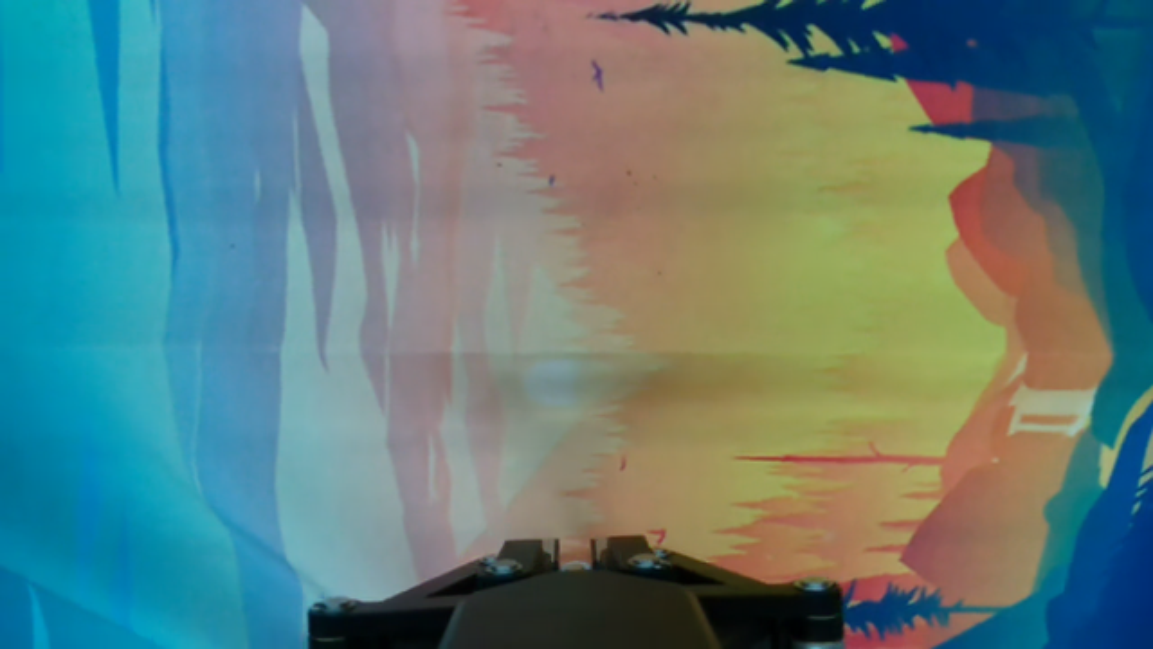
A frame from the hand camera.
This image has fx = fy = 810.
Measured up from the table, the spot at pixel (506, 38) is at zero centimetres.
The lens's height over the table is twenty-five centimetres.
